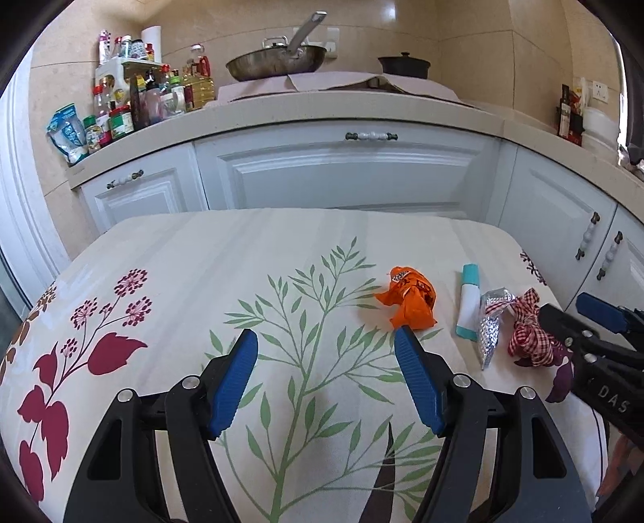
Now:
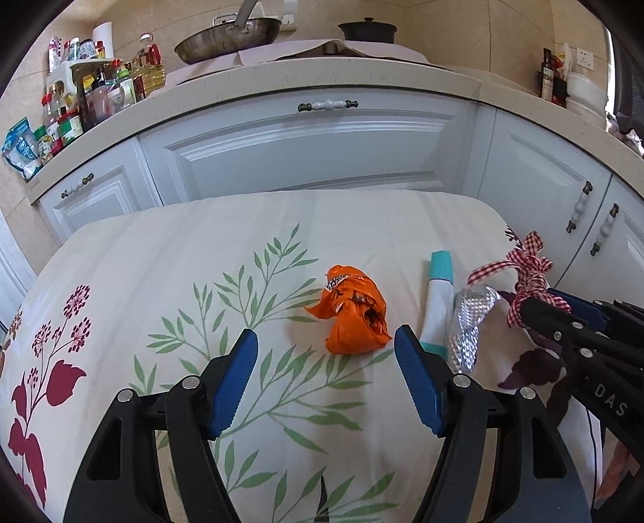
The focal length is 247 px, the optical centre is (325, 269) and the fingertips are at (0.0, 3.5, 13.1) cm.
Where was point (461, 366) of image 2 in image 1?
[489, 349]
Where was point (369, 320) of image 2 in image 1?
[426, 303]
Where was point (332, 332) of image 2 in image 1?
[398, 311]
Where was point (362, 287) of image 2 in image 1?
[422, 278]
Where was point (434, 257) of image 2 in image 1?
[465, 268]
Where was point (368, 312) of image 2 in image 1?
[425, 296]
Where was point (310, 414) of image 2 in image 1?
[379, 374]
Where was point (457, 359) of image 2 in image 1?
[486, 343]
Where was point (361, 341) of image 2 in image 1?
[420, 318]
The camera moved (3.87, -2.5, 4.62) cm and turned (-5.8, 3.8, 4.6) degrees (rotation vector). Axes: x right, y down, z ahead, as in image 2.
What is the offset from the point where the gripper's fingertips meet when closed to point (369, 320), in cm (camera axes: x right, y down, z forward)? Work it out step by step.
Match in image 1: (426, 303)
Lens distortion: small
Corrected for the turn = (426, 303) rotated by (5.8, -3.8, -4.6) degrees = (408, 270)
Disparity in y = 270 - 320 = -50 px
Pixels from centre = 270 - 269 = 1 px
Depth = (focal length · move down - pixels from centre · move ahead) / disparity = (247 · (-2.5) - 1 · 4.62) / (-50) = (-617.5 - 4.62) / (-50) = -622.12 / (-50) = 12.4 cm
Right of the camera = (x - centre x) · depth / focal length = (369 - 325) · 12.4 / 247 = 2.2 cm
Down from the camera = (y - centre y) · depth / focal length = (320 - 269) · 12.4 / 247 = 2.6 cm
Offset = (right, down, depth) - fingertips = (2.2, 2.6, 12.4) - (0.0, 3.5, 13.1) = (2.2, -0.9, -0.7) cm
Between the fingers? maybe
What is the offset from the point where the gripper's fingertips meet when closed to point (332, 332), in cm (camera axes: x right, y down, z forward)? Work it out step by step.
Match in image 1: (398, 311)
Lens distortion: small
Corrected for the turn = (398, 311) rotated by (5.8, -3.8, -4.6) degrees = (382, 280)
Disparity in y = 280 - 332 = -52 px
Pixels from centre = 280 - 269 = 11 px
Depth = (focal length · move down - pixels from centre · move ahead) / disparity = (247 · (-2.5) - 11 · 4.62) / (-52) = (-617.5 - 50.82) / (-52) = -668.32 / (-52) = 12.9 cm
Right of the camera = (x - centre x) · depth / focal length = (332 - 325) · 12.9 / 247 = 0.4 cm
Down from the camera = (y - centre y) · depth / focal length = (332 - 269) · 12.9 / 247 = 3.3 cm
Offset = (right, down, depth) - fingertips = (0.4, 3.3, 12.9) - (0.0, 3.5, 13.1) = (0.4, -0.2, -0.2) cm
Between the fingers? yes
